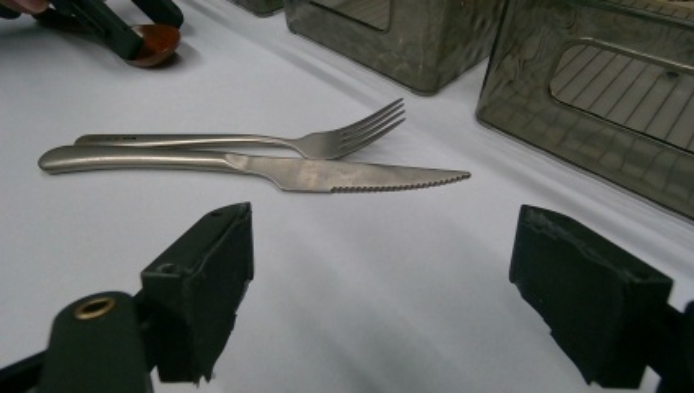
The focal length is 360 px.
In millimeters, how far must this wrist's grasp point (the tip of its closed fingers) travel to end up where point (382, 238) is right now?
49

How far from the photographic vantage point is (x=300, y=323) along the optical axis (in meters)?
0.136

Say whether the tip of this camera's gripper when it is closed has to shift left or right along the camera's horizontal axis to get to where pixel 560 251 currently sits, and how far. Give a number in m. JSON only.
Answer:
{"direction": "right", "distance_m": 0.039}

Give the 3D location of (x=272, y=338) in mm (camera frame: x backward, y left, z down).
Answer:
(-132, 28, 53)

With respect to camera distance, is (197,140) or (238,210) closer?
(238,210)

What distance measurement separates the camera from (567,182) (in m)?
0.175

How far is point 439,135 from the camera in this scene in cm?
20.3

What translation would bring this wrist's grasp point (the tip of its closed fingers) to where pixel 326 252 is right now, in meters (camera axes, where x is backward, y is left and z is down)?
(-0.043, 0.018, 0.018)

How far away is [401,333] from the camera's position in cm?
13.1

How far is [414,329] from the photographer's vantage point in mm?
132

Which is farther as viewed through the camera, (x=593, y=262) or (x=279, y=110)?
(x=279, y=110)

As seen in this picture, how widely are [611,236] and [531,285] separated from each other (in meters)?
0.095

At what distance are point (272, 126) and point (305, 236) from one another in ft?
0.275

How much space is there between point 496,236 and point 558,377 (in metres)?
0.058

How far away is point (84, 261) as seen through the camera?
15.8 cm

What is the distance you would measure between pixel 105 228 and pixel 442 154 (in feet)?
0.570

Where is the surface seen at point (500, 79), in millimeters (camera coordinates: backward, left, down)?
(-188, -81, -62)

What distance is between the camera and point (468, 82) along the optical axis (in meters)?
0.236

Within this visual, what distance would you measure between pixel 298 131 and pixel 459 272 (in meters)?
0.120

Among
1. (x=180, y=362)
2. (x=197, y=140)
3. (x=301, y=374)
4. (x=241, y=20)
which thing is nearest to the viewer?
(x=180, y=362)

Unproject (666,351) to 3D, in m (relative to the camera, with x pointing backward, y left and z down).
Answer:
(-0.060, -0.055, 0.026)

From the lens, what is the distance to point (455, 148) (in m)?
0.195

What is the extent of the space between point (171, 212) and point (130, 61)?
0.503 ft

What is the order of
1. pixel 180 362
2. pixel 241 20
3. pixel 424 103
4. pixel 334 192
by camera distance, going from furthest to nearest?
pixel 241 20 > pixel 424 103 > pixel 334 192 > pixel 180 362

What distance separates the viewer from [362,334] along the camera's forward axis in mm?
132

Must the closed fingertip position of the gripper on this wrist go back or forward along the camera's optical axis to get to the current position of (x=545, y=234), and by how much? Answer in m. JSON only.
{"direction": "back", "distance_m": 0.029}
